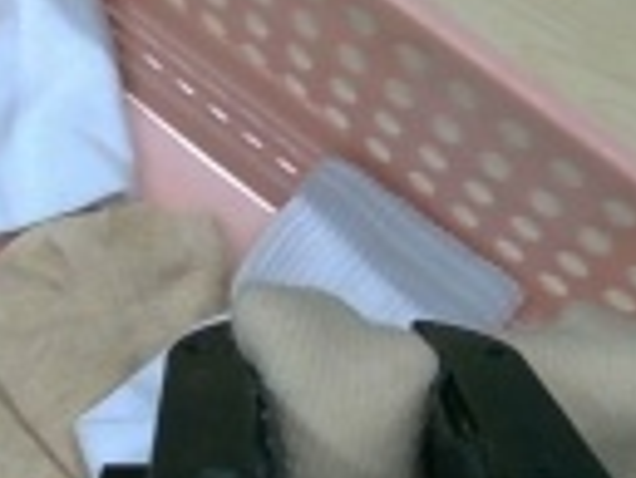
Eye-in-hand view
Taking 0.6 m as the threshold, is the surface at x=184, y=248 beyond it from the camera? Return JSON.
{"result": false}
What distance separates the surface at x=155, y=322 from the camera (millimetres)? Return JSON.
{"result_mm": 285}
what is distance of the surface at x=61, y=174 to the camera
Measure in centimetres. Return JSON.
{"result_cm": 30.3}
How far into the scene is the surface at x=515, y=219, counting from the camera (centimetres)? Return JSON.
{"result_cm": 28.1}
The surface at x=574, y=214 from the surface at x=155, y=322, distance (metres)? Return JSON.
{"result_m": 0.111}
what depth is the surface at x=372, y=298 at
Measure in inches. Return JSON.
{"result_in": 11.8}
